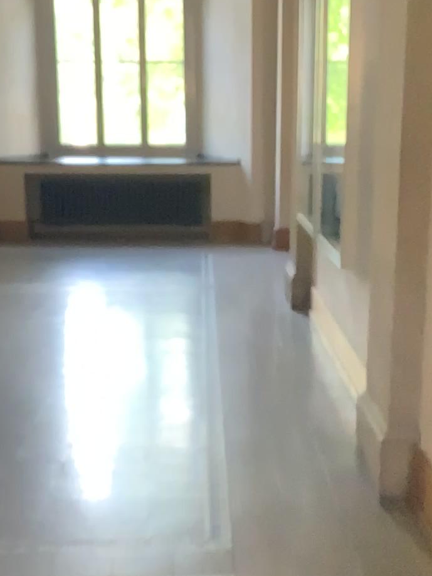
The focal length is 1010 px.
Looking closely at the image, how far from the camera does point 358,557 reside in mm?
3296

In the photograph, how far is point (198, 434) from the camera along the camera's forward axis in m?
4.49

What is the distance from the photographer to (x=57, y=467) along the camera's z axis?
4.13 metres

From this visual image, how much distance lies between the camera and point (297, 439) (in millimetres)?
4430

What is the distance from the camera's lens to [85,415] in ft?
15.6

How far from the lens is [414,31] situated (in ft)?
11.5

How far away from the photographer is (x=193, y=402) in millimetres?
4938
